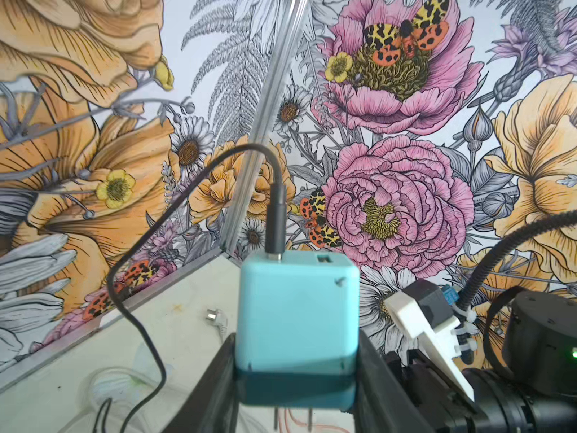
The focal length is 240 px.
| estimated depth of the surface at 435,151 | 20 inches |
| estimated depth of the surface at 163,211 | 20 inches |
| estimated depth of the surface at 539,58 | 16 inches |
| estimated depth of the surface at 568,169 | 16 inches |
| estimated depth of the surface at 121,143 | 15 inches |
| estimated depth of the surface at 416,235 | 22 inches |
